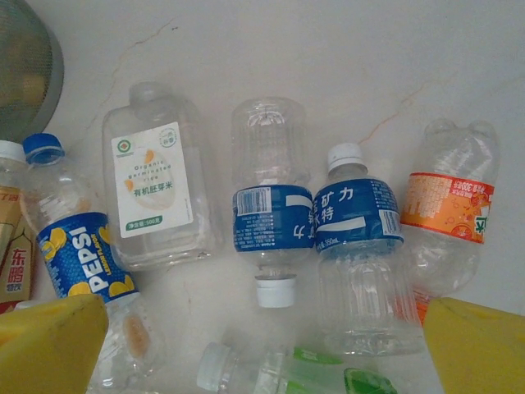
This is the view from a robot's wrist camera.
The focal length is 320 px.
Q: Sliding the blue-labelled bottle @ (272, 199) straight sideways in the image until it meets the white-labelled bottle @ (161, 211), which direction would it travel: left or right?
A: left
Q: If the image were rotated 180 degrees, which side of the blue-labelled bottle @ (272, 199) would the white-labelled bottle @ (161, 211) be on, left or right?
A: right
